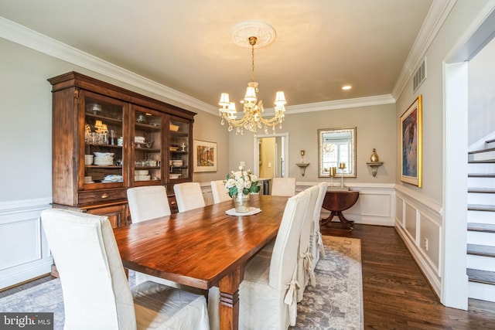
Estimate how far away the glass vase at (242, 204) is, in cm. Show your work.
Edges: (241, 193), (241, 213)
Physical size: about 19.9 cm
Apparent size = 213 - 193 = 20 px
Focal length: about 240 px
Depth = focal length * physical size / apparent size = 240 * 19.9 / 20 = 238.8 cm
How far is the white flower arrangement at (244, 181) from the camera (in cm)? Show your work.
Edges: (224, 181), (258, 181)
Physical size: about 32.9 cm
Apparent size = 258 - 224 = 34 px
Depth = focal length * physical size / apparent size = 240 * 32.9 / 34 = 232.2 cm
